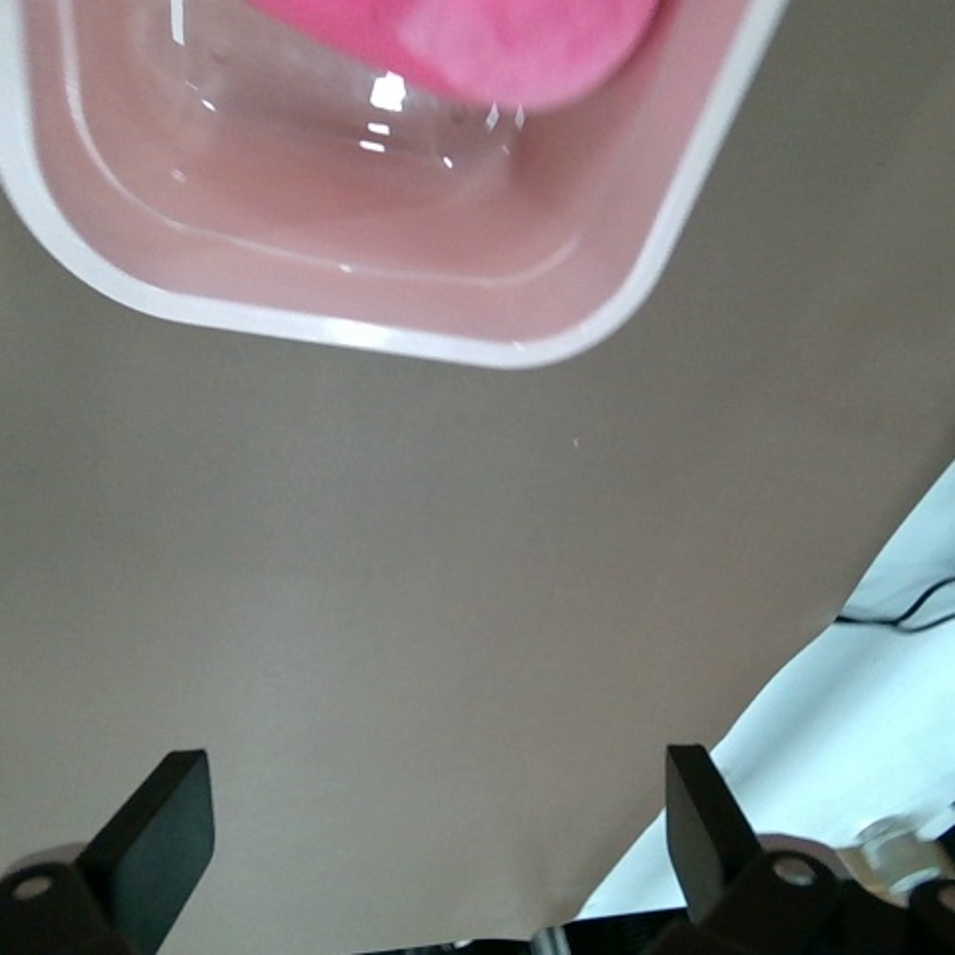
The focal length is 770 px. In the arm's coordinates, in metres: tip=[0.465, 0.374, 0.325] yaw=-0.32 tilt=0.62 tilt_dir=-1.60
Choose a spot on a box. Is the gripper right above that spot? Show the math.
Box: pixel (347, 329)
Spot straight below the gripper: (361, 340)
Offset right in the image: about -0.005 m
Offset up in the image: about 0.006 m
Image right, in the arm's axes = (cos(yaw), sin(yaw)) = (cos(-0.32), sin(-0.32)) = (0.949, -0.315)
Image up, in the arm's axes = (-sin(yaw), cos(yaw)) = (0.315, 0.949)
Move = offset right * image right + offset up * image up = -0.005 * (0.949, -0.315) + 0.006 * (0.315, 0.949) = (-0.003, 0.007) m
Target = tip + move = (0.465, 0.374) + (-0.003, 0.007) = (0.462, 0.381) m
Distance to move = sqrt((-0.003)^2 + 0.007^2) = 0.008 m
Lined up (within 0.02 m)? 0.008 < 0.02, so yes
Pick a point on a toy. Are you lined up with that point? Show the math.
Toy: pixel (486, 40)
Spot straight below the gripper: (361, 340)
Offset right in the image: about 0.067 m
Offset up in the image: about 0.087 m
Image right, in the arm's axes = (cos(yaw), sin(yaw)) = (cos(-0.32), sin(-0.32)) = (0.949, -0.315)
Image up, in the arm's axes = (-sin(yaw), cos(yaw)) = (0.315, 0.949)
Move = offset right * image right + offset up * image up = 0.067 * (0.949, -0.315) + 0.087 * (0.315, 0.949) = (0.091, 0.061) m
Target = tip + move = (0.465, 0.374) + (0.091, 0.061) = (0.556, 0.435) m
Distance to move = sqrt(0.091^2 + 0.061^2) = 0.110 m
Lined up (within 0.02 m)? 0.110 >= 0.02, so no
